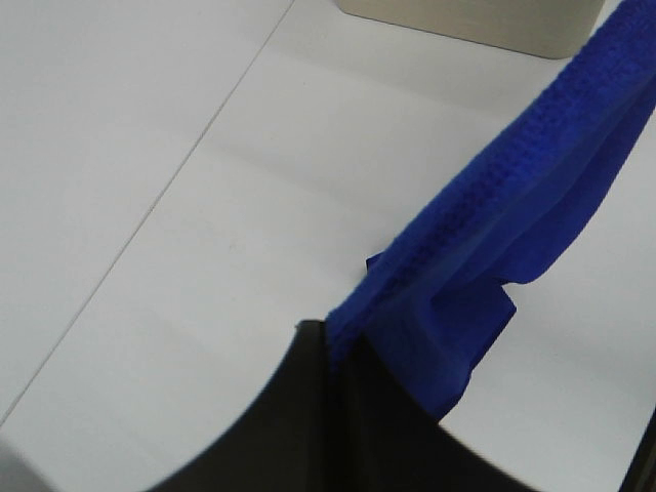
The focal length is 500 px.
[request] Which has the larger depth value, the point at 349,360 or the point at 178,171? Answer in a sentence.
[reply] I'd go with the point at 178,171.
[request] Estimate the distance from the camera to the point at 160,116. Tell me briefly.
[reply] Looks like 27.6 inches.
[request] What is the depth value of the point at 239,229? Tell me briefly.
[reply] Roughly 23.9 inches from the viewpoint.
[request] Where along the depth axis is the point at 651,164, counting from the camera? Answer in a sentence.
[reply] I'd estimate 20.4 inches.
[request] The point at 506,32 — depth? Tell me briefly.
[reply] Depth: 23.7 inches.
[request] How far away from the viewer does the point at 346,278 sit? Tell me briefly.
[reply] Approximately 21.8 inches.
